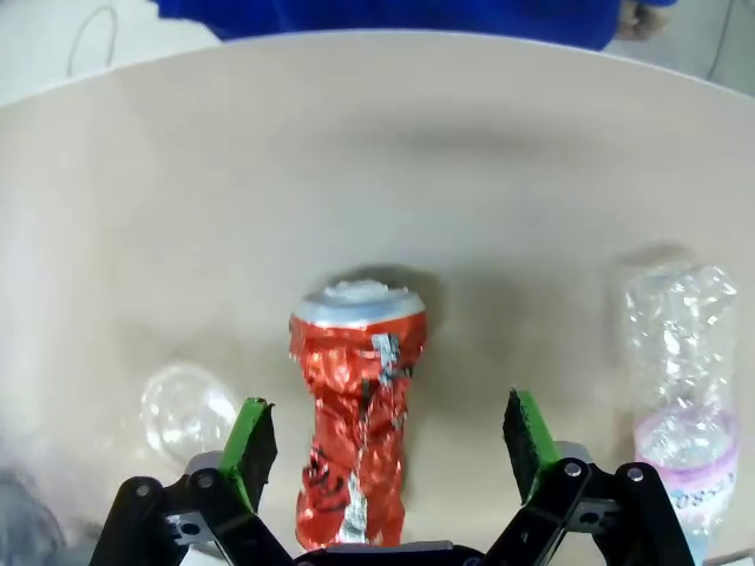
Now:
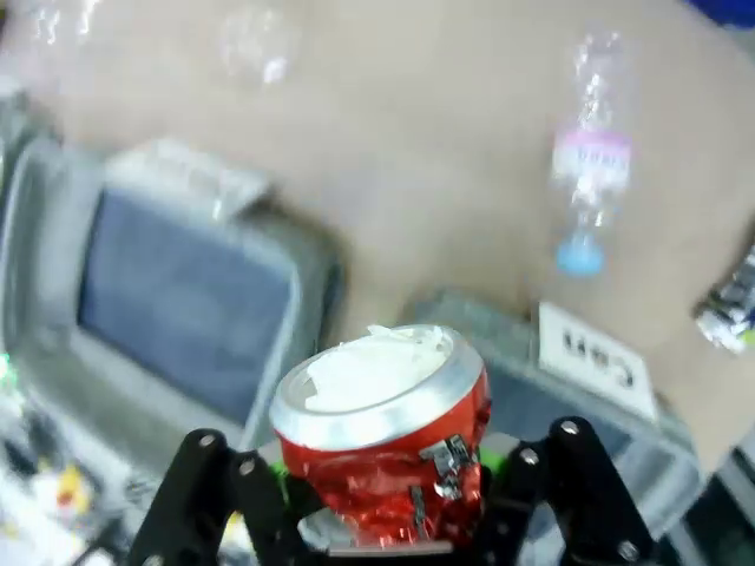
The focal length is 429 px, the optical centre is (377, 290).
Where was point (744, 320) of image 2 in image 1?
out of view
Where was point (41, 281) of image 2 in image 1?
out of view
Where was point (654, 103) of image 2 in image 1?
[742, 301]
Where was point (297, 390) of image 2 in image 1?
moved
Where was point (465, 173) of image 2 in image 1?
hidden
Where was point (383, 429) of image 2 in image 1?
moved
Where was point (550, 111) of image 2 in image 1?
[615, 396]
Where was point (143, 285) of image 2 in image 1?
out of view
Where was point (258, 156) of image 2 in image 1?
hidden
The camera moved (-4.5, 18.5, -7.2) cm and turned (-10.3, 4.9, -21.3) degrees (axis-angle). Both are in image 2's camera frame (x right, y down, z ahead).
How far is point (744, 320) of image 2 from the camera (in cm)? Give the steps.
Match in image 1: out of view, so can't triangulate
Estimated depth ≈ 23.5 cm
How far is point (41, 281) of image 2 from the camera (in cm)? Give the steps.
Match in image 1: out of view, so can't triangulate
Estimated depth ≈ 34.1 cm
